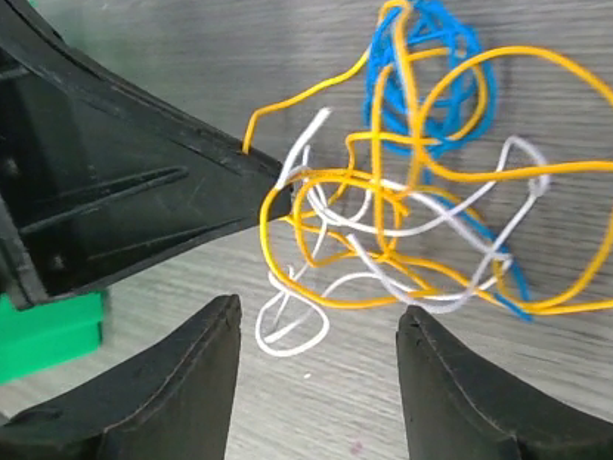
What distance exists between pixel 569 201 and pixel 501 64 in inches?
1.76

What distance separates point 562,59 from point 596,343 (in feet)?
0.27

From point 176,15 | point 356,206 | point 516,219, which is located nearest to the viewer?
point 516,219

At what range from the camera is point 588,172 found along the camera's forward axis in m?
0.16

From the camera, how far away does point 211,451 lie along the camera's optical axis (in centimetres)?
11.5

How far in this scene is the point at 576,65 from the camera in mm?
156

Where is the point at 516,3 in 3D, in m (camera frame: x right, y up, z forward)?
(0.060, 0.065, 0.164)

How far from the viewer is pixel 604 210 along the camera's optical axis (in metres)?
0.16

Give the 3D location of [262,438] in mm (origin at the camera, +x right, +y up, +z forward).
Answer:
(-19, -90, 248)

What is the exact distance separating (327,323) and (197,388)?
11.5cm

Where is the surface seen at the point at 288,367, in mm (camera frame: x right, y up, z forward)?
(-7, -56, 233)

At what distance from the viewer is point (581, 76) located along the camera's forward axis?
6.13 inches

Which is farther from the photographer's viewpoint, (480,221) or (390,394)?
(390,394)

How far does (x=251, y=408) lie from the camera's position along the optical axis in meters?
0.25

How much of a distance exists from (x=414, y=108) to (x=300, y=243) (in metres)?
0.07

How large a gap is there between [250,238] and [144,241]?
64 mm

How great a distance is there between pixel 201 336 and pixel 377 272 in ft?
0.26

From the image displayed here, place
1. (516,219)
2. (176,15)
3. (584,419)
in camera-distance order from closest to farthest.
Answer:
(584,419), (516,219), (176,15)

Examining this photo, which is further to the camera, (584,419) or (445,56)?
(445,56)

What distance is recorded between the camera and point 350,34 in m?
0.20

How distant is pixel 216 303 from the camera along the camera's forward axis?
0.14 metres

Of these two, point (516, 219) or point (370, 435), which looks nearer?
point (516, 219)

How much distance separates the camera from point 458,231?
170 mm
